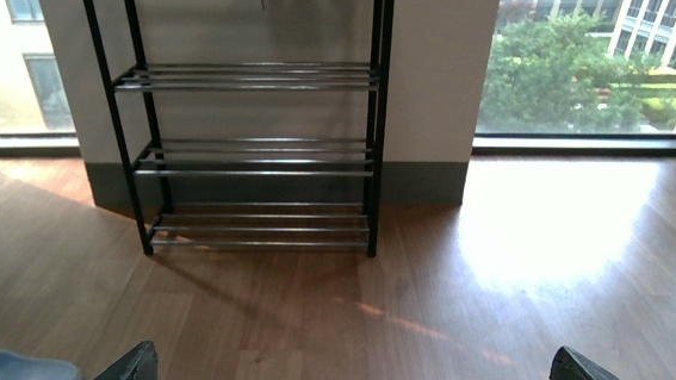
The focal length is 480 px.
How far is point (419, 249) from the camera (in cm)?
106.3
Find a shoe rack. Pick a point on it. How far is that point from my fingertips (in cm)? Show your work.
Where the fingertips would meet: at (353, 358), depth ≈ 10.0 cm
Shoe rack: at (283, 223), depth ≈ 117.0 cm
Forward = object depth - fingertip depth = 117.0 - 10.0 = 107.0 cm
Right of the fingertips ≈ -8.9 cm
Down from the fingertips ≈ -9.4 cm
Distance = √(forward² + right² + down²) = √(107.0² + (-8.9)² + (-9.4)²) = 107.8 cm
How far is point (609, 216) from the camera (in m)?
1.193
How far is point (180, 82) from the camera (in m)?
0.979
